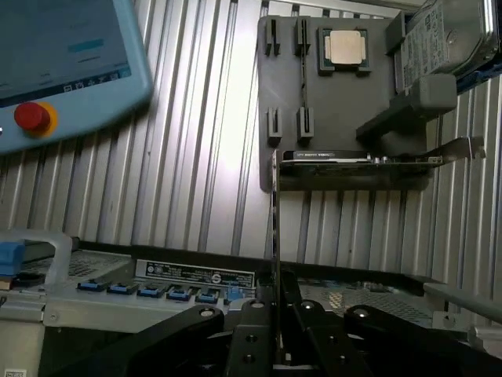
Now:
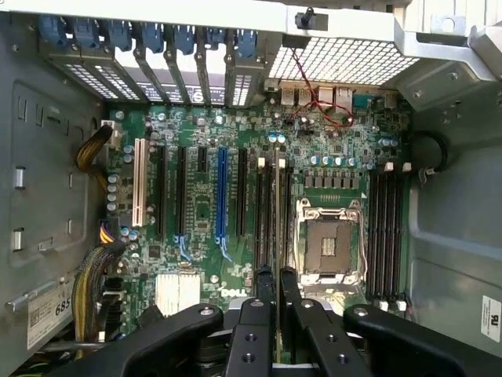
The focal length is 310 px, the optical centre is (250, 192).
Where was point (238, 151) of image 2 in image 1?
hidden
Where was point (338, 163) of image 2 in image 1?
hidden
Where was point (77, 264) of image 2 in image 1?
out of view
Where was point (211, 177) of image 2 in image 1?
hidden
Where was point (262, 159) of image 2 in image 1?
hidden
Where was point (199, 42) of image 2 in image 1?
hidden
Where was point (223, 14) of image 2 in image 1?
hidden
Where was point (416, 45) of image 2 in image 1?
hidden
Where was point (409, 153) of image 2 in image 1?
hidden
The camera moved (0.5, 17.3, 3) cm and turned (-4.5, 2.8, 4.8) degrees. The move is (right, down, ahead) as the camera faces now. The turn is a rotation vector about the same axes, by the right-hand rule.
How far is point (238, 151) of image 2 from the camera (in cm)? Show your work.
In image 1: hidden, so can't triangulate
Estimated depth ≈ 32.3 cm
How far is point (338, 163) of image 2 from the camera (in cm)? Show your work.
In image 1: hidden, so can't triangulate
Estimated depth ≈ 32.6 cm
